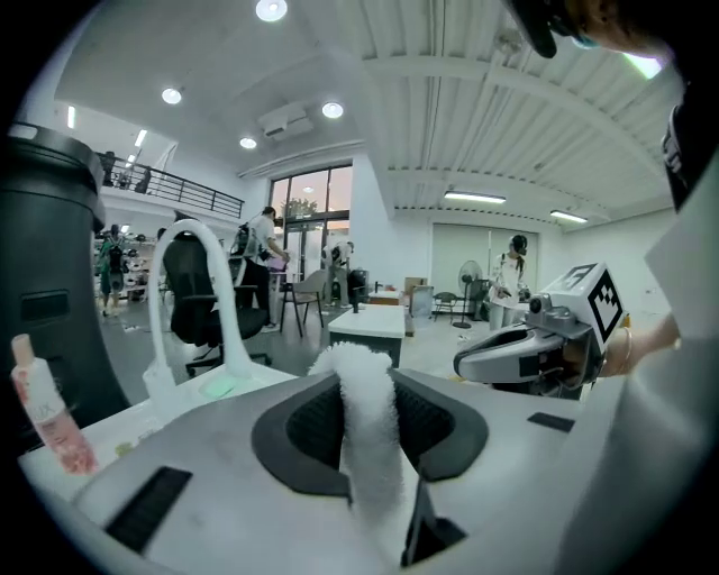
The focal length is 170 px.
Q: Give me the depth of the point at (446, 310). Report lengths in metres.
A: 4.232 m
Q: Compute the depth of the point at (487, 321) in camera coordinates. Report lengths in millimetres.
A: 3659 mm
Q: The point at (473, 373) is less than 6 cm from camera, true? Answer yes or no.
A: no
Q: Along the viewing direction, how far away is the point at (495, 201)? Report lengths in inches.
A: 100.0 in
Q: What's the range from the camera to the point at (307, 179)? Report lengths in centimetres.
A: 537.2 cm
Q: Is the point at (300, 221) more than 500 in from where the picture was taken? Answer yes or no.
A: no
